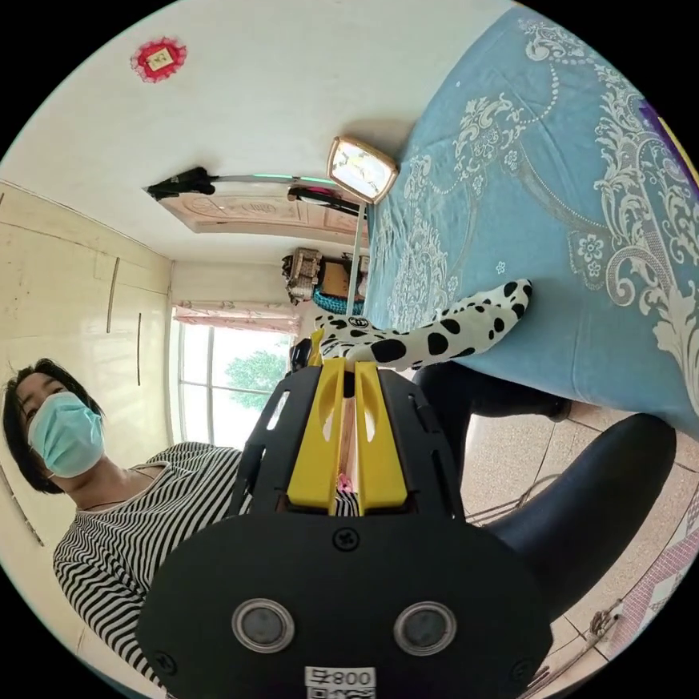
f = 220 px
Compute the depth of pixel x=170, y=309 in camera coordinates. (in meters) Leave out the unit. 2.743
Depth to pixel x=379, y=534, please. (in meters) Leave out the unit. 0.042
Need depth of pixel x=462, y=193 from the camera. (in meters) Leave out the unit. 0.389
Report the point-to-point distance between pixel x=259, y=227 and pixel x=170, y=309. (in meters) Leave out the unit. 2.102
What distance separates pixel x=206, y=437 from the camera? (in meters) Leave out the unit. 3.215
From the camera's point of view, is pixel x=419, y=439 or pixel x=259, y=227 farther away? pixel x=259, y=227
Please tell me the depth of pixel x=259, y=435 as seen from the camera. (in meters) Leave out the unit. 0.073
